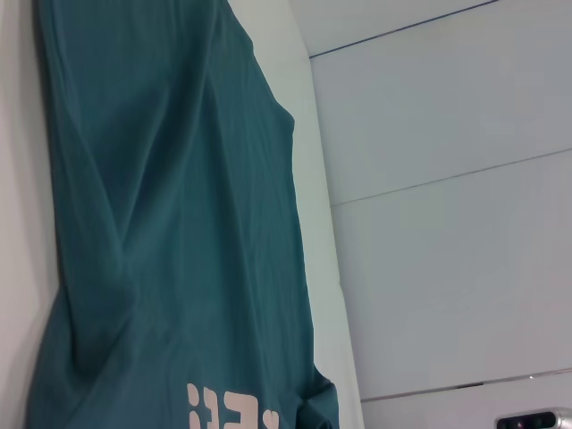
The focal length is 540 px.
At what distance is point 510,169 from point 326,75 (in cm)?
45.4

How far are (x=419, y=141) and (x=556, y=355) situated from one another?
463 mm

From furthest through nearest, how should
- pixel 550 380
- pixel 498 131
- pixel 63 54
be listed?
1. pixel 498 131
2. pixel 550 380
3. pixel 63 54

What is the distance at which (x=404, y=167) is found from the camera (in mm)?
1088

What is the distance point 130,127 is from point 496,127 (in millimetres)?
900

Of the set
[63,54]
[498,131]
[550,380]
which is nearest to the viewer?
[63,54]

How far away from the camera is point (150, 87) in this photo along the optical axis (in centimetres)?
36.7

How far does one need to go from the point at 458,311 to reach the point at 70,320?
0.826m

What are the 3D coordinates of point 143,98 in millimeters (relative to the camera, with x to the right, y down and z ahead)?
(-88, -77, 351)

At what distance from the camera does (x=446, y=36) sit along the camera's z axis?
3.858 ft

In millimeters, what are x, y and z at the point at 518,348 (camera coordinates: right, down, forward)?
(387, 212, 895)

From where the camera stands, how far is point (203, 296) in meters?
0.375

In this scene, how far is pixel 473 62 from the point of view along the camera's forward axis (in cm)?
113.0

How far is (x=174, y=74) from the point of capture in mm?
411

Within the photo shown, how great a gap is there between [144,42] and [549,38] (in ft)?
3.230

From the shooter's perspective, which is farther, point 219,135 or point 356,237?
point 356,237

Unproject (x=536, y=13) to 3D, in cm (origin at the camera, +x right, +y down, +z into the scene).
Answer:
(52.5, -42.0, 112.8)

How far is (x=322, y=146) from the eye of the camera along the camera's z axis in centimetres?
116.6

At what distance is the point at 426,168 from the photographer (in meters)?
1.071

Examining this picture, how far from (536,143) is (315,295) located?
559mm

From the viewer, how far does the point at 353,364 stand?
938 mm

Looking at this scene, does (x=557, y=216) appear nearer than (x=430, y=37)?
Yes
